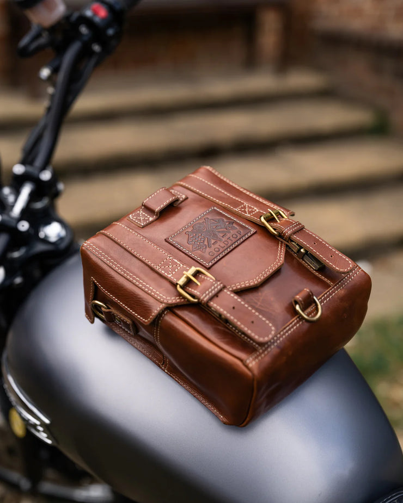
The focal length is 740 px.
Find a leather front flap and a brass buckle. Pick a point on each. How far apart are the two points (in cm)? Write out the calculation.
Leather front flap: pixel (175, 254), depth: about 75.4 cm
Brass buckle: pixel (191, 278), depth: about 71.6 cm
Gap across the image: about 2.9 cm
Depth gap = 75.4 - 71.6 = 3.8 cm
Straight-line distance = sqrt(gap across the image^2 + depth gap^2) = sqrt(2.9^2 + 3.8^2) = 4.8 cm
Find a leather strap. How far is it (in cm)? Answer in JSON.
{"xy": [261, 207], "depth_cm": 80.9}
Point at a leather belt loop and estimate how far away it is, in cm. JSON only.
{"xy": [156, 206], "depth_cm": 79.4}
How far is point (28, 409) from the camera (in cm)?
84.5
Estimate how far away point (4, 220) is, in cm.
82.8
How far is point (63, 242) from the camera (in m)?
0.918
